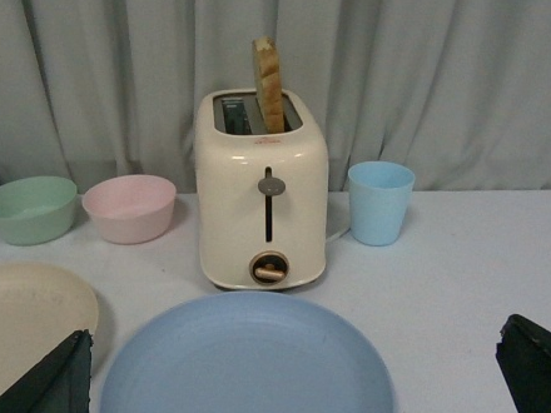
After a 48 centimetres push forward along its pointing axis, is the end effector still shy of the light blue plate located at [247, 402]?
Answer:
No
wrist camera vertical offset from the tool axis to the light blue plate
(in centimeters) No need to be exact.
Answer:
Down 26 centimetres
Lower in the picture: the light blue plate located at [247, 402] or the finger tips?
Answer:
The light blue plate located at [247, 402]
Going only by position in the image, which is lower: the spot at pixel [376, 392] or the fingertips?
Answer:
The spot at pixel [376, 392]
